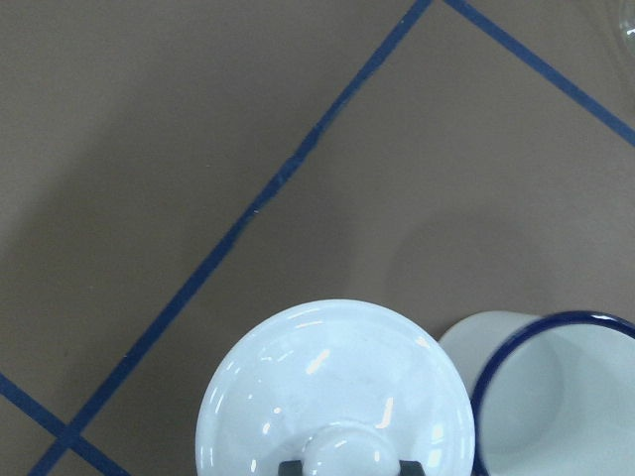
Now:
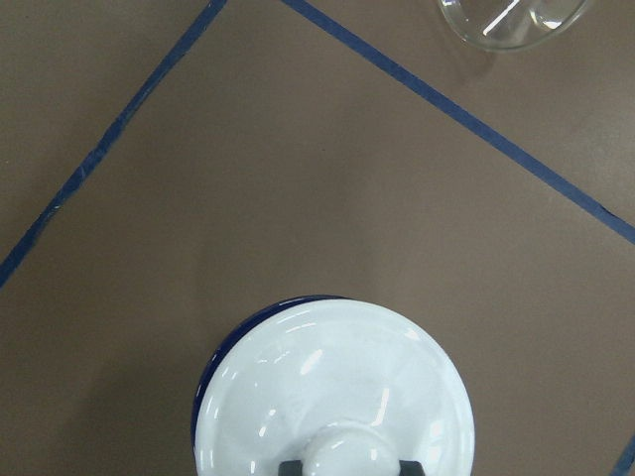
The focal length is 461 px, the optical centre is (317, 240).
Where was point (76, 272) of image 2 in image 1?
[274, 273]
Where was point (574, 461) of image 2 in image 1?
out of view
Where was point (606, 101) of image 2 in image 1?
out of view
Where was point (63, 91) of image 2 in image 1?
[262, 100]
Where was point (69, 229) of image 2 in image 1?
[268, 232]
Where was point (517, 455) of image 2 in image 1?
out of view
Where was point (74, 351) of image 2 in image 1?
hidden
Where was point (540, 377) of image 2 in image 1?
out of view
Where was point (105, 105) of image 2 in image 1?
[302, 115]
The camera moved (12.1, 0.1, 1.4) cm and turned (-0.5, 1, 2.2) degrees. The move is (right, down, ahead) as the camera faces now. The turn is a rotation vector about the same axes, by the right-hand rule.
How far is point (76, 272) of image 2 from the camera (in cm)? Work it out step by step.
Same point in image 1: (274, 273)
Lens distortion: small
With the camera's turn undone = (274, 273) rotated by (0.5, -1, -2.2) degrees = (267, 271)
Shift in x = 267 - 76 = 191 px
Pixels from centre = 267 - 317 = -50 px
Depth = (focal length · move right - pixels from centre · move ahead) / shift = (461 · 12.1 - (-50) · 1.4) / 191 = (5578.1 - (-70)) / 191 = 5648.1 / 191 = 29.6 cm
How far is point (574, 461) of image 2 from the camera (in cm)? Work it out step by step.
Same point in image 1: out of view, so can't triangulate
Depth by eye ≈ 29.4 cm
